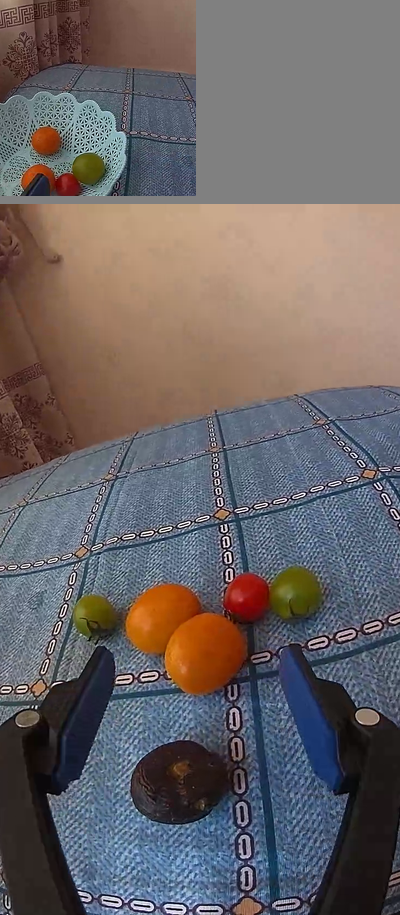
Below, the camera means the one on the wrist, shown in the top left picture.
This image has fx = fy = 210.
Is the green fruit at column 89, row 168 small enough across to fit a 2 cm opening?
nope
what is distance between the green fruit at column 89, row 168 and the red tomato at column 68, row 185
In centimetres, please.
3.1
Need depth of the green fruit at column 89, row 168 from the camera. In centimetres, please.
20.1
